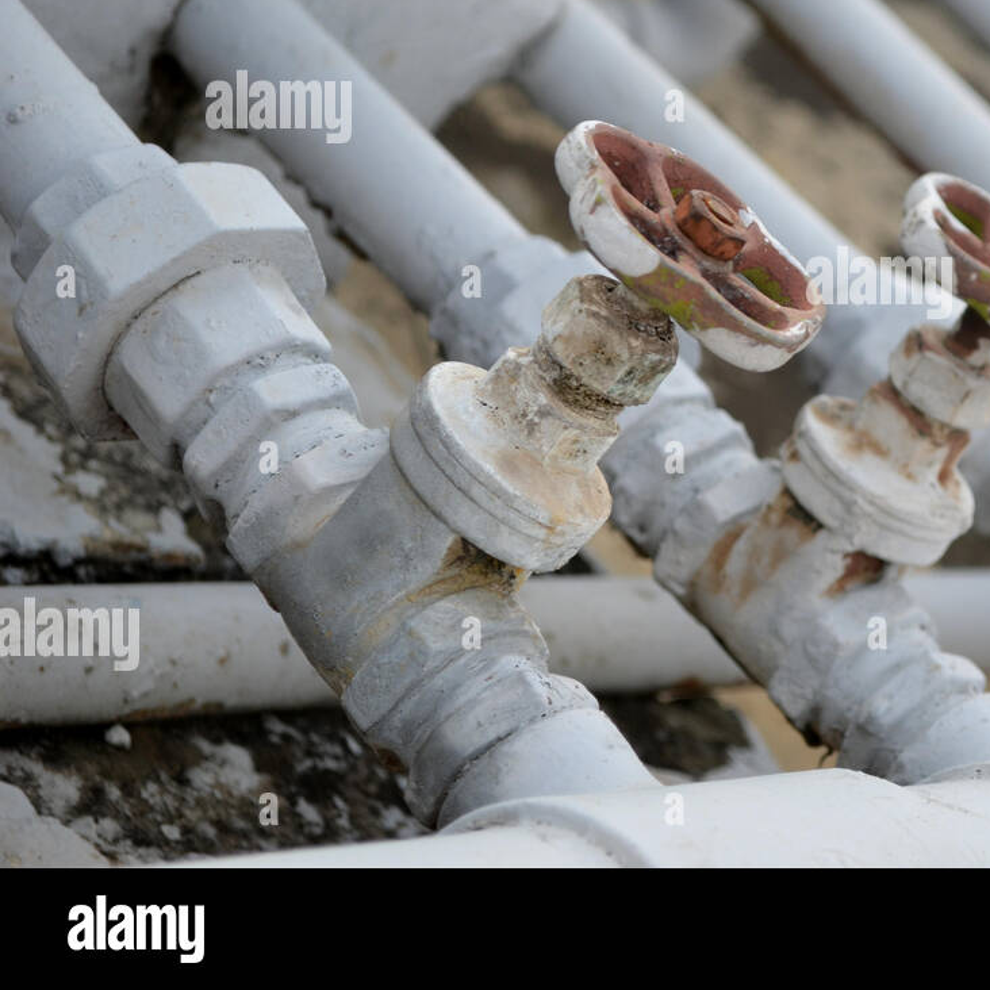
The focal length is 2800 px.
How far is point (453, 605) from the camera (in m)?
0.62
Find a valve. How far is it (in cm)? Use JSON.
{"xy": [950, 373], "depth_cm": 68.7}
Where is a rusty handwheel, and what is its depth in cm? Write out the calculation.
Location: (686, 244)
Opposite edges: (567, 138), (802, 345)
Size in the image = √((802 - 567)² + (345 - 138)²) = 313 px
Real size ≈ 6.5 cm
Depth = focal length · real size / size in the image = 2800 · 6.5 / 313 = 58.1 cm
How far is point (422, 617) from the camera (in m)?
0.61
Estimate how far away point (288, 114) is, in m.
0.78
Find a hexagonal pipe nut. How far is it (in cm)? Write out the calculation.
Location: (148, 269)
Opposite edges: (25, 350), (271, 185)
Size in the image = √((271 - 25)² + (350 - 185)²) = 296 px
Real size ≈ 6.7 cm
Depth = focal length · real size / size in the image = 2800 · 6.7 / 296 = 63.4 cm
